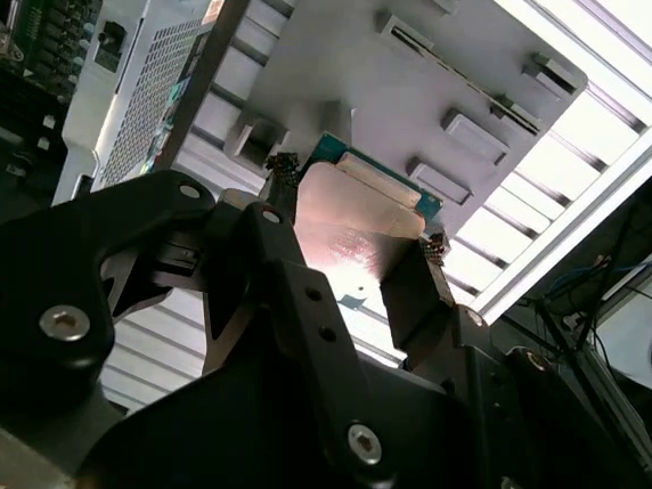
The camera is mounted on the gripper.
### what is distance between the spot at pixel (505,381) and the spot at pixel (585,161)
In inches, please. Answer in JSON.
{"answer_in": 14.3}

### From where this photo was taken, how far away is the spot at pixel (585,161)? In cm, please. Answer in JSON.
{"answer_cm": 38.9}

